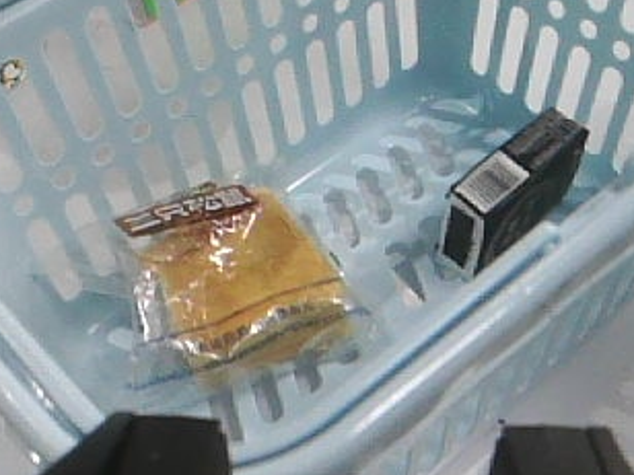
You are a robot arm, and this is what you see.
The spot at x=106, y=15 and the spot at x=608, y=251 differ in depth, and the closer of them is the spot at x=608, y=251.
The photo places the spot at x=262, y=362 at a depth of 0.44 m.
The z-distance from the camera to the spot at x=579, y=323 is 0.41 m.
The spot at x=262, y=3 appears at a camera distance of 0.44 m.
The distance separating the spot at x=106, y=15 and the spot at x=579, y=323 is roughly 0.22 m.
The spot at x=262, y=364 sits 0.44 m from the camera.
